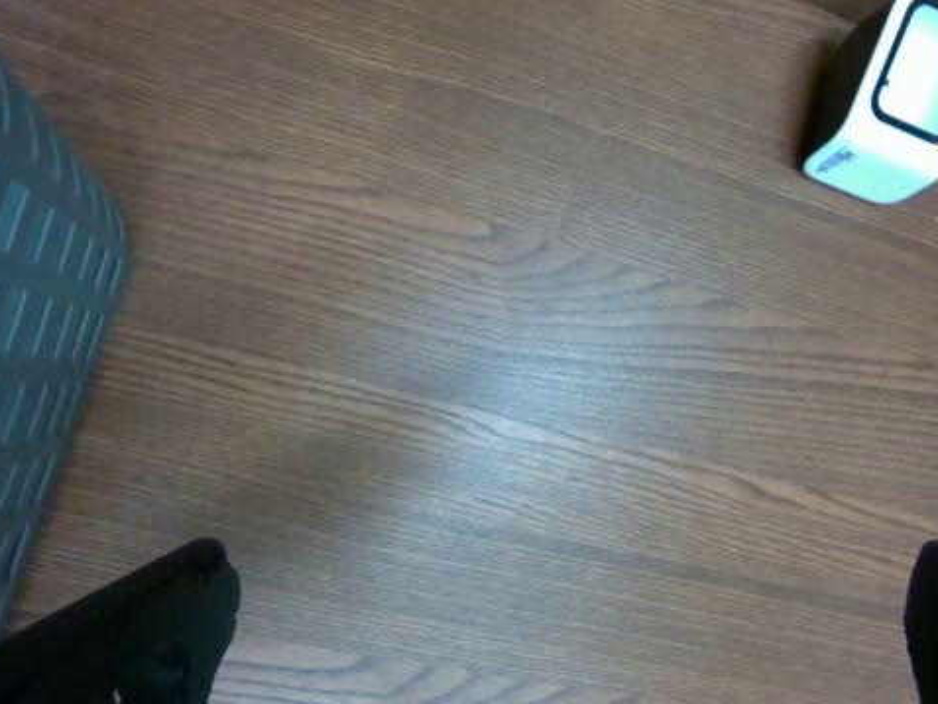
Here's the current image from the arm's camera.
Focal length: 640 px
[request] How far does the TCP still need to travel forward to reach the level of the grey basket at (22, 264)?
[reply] 15.5 centimeters
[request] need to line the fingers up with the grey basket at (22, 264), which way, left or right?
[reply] left
